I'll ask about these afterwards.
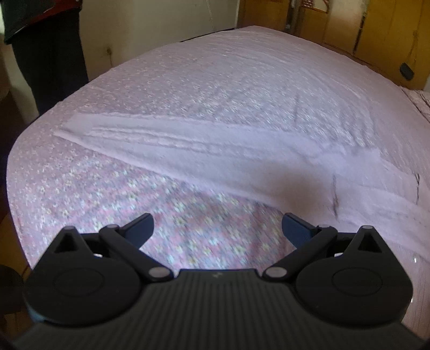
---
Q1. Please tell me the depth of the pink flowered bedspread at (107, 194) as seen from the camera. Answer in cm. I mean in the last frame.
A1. 22.7

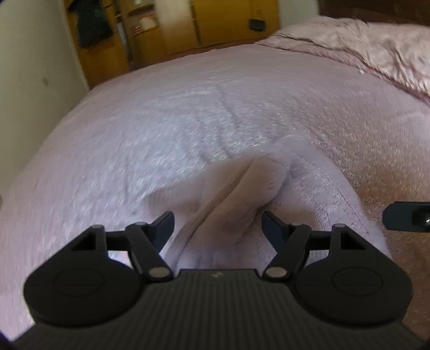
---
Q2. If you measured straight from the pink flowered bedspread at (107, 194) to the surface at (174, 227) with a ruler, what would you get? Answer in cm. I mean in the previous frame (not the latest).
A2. 10.0

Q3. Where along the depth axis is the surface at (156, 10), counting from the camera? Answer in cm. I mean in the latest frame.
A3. 188.0

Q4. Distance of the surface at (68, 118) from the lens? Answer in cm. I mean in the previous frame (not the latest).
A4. 32.4

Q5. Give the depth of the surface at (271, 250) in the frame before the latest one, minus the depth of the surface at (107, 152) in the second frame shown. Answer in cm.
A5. -20.0

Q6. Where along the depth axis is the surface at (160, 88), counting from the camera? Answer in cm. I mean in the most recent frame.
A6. 68.0

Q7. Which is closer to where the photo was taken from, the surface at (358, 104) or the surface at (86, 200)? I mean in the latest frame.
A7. surface at (86, 200)

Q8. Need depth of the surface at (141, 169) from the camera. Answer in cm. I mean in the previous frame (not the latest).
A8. 25.8

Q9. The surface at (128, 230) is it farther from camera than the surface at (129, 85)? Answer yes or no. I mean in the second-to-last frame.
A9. no

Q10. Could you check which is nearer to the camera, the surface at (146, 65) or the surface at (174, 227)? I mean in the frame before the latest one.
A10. surface at (174, 227)

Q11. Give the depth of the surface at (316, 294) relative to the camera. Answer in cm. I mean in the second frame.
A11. 4.7

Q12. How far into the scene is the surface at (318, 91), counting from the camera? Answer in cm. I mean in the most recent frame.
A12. 47.8

